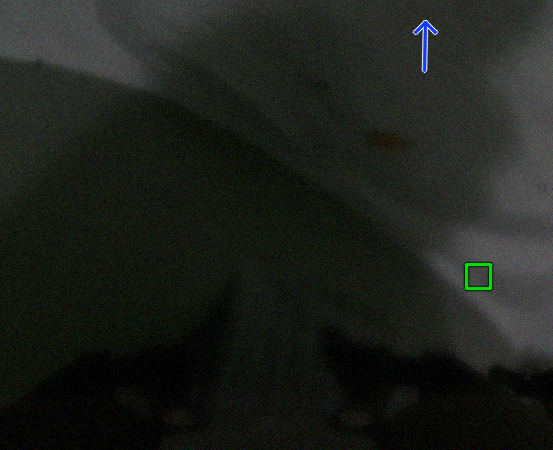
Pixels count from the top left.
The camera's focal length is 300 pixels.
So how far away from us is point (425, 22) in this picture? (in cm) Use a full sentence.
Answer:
The image puts point (425, 22) at a depth of 24.0 cm.
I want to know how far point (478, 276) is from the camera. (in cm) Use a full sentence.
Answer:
Measured from the camera, point (478, 276) is 48.5 cm away.
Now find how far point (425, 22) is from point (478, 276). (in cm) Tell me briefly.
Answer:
Straight-line distance, point (478, 276) to point (425, 22): 46.6 cm.
